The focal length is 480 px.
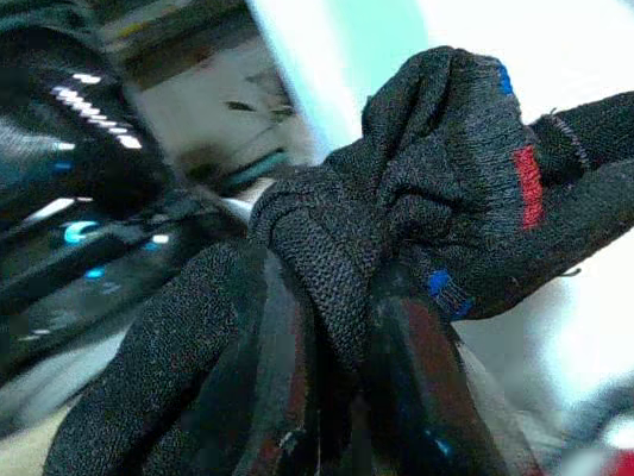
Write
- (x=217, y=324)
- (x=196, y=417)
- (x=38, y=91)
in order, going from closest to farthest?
(x=196, y=417) → (x=217, y=324) → (x=38, y=91)

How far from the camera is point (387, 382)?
0.223 ft

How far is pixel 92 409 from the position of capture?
9.3 centimetres

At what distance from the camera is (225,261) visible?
93mm

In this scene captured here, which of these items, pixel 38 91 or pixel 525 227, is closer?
pixel 525 227

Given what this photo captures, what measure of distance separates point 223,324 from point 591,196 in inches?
2.87

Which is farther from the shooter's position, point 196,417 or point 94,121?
point 94,121

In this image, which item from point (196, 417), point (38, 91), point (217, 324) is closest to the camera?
point (196, 417)

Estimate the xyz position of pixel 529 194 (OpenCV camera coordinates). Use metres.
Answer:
(0.040, -0.008, 0.093)

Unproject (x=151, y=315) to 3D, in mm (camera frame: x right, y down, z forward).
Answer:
(-35, 17, 101)

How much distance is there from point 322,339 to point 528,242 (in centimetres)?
4.4

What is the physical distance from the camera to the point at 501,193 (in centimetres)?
9.4

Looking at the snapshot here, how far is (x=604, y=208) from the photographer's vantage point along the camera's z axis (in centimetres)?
9.0

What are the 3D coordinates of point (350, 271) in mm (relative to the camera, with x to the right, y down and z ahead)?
(6, 6, 84)

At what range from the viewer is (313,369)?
0.068m

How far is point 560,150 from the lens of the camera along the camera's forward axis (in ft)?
0.327

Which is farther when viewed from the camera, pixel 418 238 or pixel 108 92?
pixel 108 92

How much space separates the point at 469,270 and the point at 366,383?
35 millimetres

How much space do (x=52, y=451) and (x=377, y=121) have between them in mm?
95

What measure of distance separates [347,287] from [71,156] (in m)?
0.704

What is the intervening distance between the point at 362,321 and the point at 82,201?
736mm

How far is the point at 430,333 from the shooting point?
69 millimetres

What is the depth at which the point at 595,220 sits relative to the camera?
0.090 meters
